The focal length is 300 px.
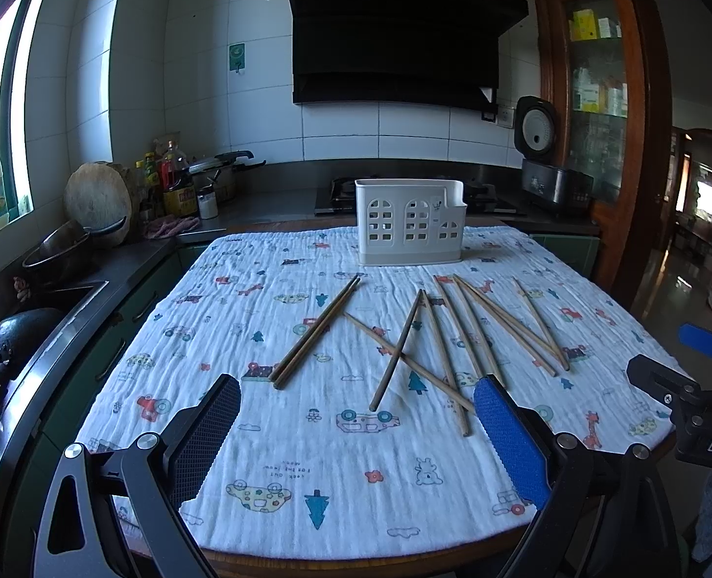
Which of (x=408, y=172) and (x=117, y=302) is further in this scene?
(x=408, y=172)

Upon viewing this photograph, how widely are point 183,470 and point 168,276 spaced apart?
33.91 inches

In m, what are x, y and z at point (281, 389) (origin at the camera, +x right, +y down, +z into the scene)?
(-0.074, 0.100, 0.282)

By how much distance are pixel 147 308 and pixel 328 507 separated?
702 millimetres

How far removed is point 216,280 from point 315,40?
3.417 ft

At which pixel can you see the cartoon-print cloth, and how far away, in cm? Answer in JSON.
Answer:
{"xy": [306, 457], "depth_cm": 21.6}

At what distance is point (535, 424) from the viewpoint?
72 mm

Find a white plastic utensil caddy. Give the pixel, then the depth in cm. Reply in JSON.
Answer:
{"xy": [409, 221], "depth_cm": 49.1}

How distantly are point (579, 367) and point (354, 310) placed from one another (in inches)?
11.95

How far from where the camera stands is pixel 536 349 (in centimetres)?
31.9

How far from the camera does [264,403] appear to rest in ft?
0.874

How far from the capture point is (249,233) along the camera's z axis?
697 mm

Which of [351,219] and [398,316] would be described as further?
[351,219]

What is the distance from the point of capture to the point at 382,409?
0.261 metres

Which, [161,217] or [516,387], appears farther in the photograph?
[161,217]

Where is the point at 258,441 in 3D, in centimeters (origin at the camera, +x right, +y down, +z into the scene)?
(-8.4, 13.1, 22.7)

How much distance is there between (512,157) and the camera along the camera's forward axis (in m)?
1.275

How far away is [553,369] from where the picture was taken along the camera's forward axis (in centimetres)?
27.8

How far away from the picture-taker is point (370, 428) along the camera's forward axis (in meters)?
0.243

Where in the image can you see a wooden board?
(98, 201)

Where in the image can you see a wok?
(22, 332)
